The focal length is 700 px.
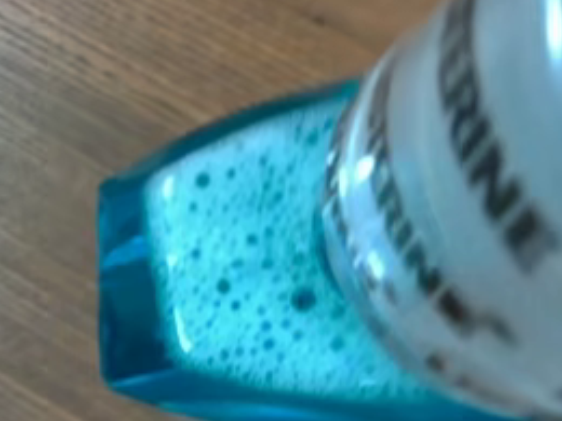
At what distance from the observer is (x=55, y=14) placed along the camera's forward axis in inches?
8.03

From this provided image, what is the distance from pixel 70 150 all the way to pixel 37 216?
22 mm

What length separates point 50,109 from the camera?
19.8 cm

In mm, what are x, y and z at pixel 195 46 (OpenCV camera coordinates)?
(-26, -49, 209)

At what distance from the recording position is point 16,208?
0.628ft

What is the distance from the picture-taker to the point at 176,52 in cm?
20.8

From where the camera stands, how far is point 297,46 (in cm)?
21.4

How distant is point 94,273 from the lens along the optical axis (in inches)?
7.55

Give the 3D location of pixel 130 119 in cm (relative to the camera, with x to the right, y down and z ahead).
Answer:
(-4.4, -2.7, 20.2)

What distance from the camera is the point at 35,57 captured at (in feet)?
0.657

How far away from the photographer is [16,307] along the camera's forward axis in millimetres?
187

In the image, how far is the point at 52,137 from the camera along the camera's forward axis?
19.7 cm

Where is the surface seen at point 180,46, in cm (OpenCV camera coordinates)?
(-3.1, -4.9, 20.8)
